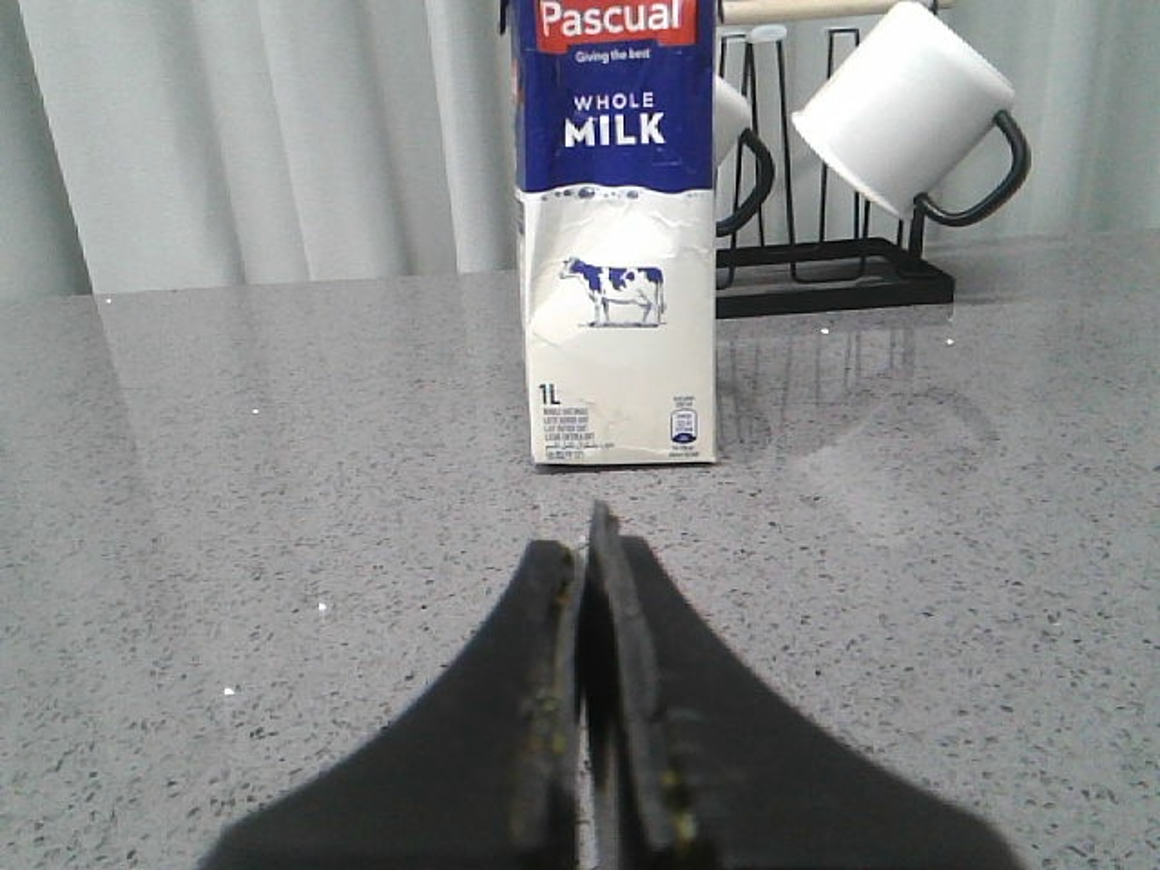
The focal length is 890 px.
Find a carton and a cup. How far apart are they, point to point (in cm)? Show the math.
Carton: pixel (613, 77), depth ≈ 30.8 cm
Cup: pixel (912, 100), depth ≈ 48.0 cm
Difference in the image plane ≈ 17.2 cm
Depth difference = 48.0 − 30.8 = 17.2 cm
Straight-line distance = √(difference in the image plane² + depth difference²) = √(17.2² + 17.2²) = 24.3 cm
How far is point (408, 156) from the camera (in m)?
0.697
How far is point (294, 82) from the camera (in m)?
0.653
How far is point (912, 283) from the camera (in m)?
0.549
